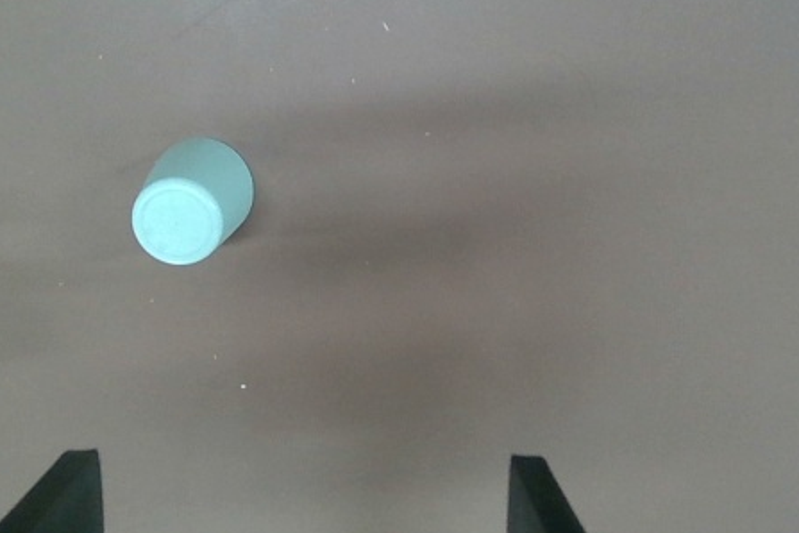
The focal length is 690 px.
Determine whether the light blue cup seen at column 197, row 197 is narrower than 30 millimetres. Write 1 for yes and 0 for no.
0
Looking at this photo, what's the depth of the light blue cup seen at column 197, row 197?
0.418 metres.
